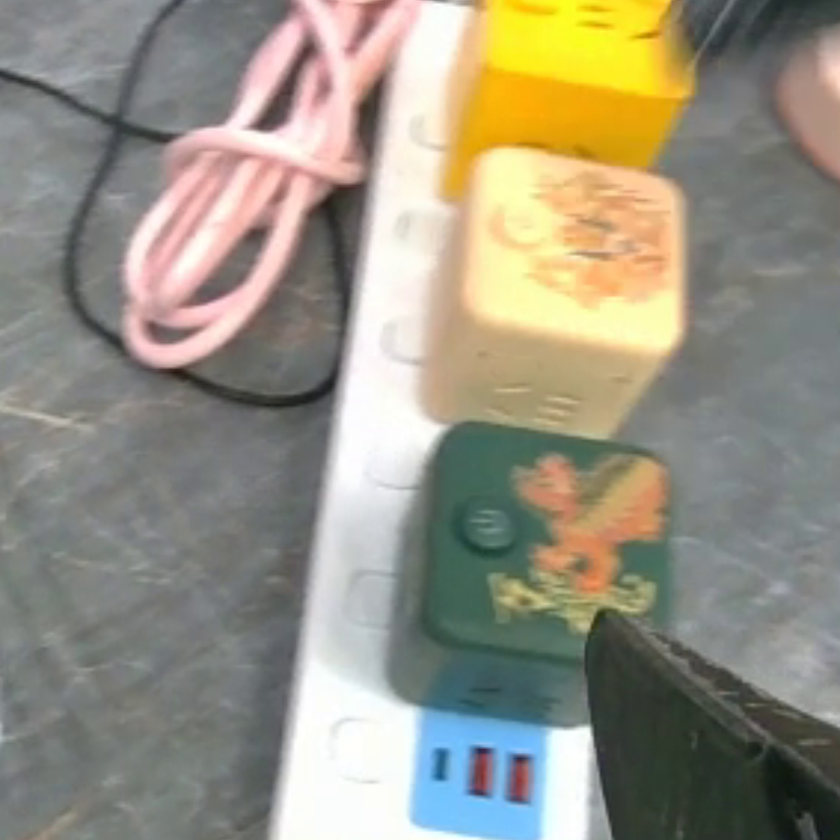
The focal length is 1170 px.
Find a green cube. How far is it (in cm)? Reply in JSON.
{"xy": [547, 544], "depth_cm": 26.0}
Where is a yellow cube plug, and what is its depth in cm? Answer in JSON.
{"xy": [580, 19], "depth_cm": 32.8}
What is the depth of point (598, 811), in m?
0.324
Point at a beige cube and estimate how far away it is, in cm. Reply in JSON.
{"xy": [571, 286], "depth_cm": 28.8}
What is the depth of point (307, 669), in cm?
30.5
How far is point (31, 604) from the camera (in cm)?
33.9
